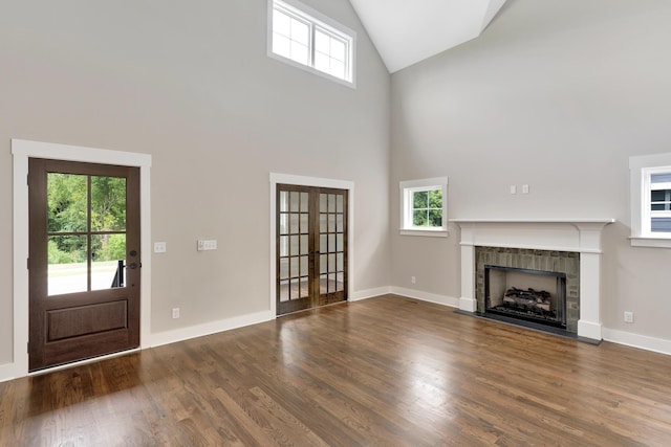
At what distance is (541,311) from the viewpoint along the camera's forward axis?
15.3 feet

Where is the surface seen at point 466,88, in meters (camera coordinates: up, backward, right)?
(2.19, -5.42, 2.12)

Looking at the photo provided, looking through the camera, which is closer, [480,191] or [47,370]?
[47,370]

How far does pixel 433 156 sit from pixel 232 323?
13.9 feet

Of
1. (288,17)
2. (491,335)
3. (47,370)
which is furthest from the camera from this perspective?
(288,17)

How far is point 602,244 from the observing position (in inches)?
160

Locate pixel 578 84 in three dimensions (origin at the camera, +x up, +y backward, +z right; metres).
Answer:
(1.78, -4.25, 3.09)

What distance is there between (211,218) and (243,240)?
21.5 inches

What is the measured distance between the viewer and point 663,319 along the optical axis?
369 cm

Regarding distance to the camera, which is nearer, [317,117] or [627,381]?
[627,381]

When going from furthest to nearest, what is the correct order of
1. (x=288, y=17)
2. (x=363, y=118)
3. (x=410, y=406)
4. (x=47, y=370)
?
1. (x=363, y=118)
2. (x=288, y=17)
3. (x=47, y=370)
4. (x=410, y=406)

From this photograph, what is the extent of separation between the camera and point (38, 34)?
125 inches

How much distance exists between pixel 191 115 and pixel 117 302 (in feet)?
7.57

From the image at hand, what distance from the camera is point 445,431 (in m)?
2.29

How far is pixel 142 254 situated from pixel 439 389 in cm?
337

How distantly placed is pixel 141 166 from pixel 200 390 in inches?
97.2

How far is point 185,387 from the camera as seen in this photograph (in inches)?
114

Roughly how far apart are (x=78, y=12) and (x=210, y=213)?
7.90 ft

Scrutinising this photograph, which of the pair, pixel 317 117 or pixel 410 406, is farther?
pixel 317 117

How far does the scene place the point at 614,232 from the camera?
399cm

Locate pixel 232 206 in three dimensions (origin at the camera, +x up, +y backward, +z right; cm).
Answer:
(22, -446, -138)

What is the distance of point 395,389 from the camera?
2852mm

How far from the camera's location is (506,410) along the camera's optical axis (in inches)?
99.3
